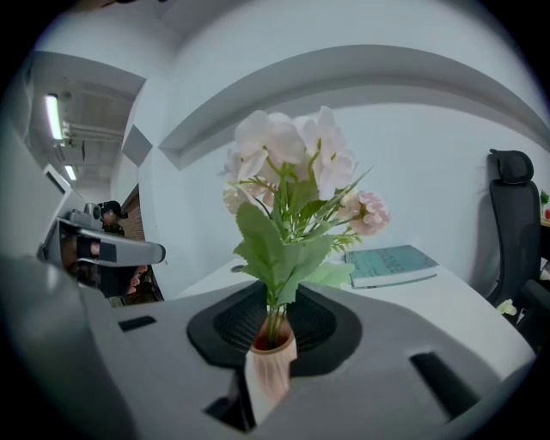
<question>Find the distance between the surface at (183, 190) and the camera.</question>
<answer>75.7 cm.</answer>
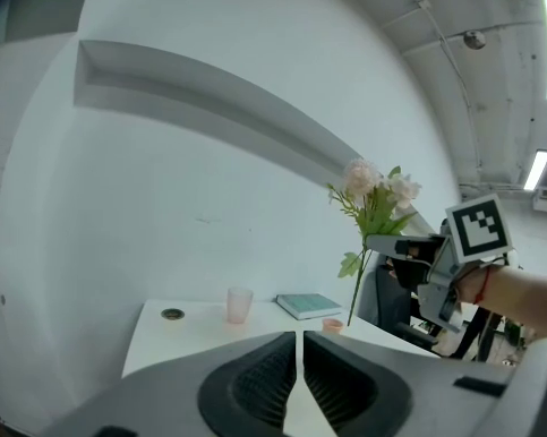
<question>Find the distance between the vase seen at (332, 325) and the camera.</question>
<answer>28.8 cm.</answer>
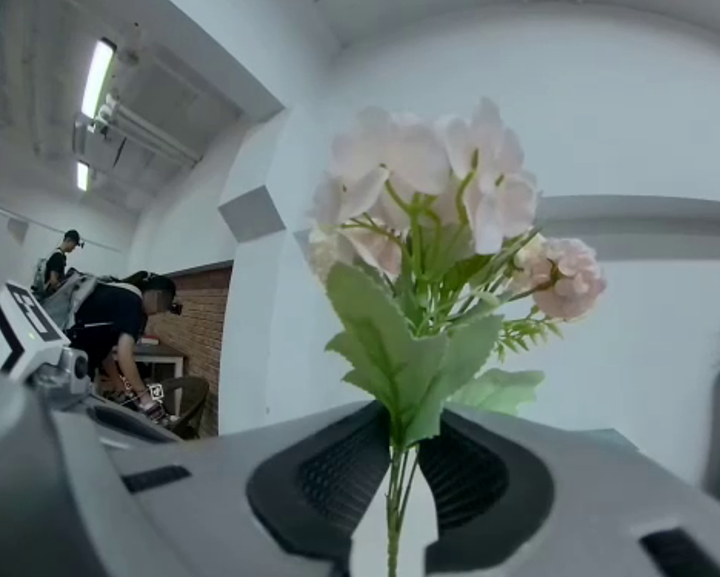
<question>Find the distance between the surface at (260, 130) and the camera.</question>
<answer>112.9 cm.</answer>
